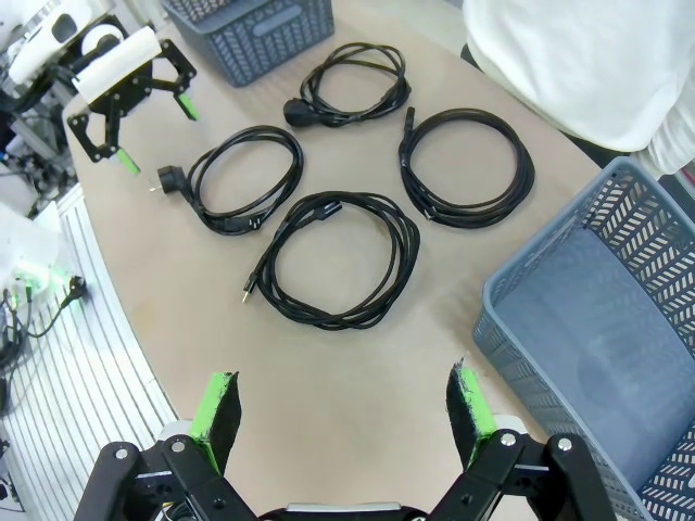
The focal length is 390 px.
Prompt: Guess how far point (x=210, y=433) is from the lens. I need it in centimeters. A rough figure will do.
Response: approximately 10cm

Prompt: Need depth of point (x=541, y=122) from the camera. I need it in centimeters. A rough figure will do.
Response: approximately 47cm

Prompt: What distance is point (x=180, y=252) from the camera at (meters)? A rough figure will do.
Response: approximately 0.47m

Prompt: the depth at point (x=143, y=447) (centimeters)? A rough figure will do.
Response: approximately 53cm

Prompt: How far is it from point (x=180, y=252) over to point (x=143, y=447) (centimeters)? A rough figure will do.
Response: approximately 34cm

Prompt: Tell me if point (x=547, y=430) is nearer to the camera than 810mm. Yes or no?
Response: yes

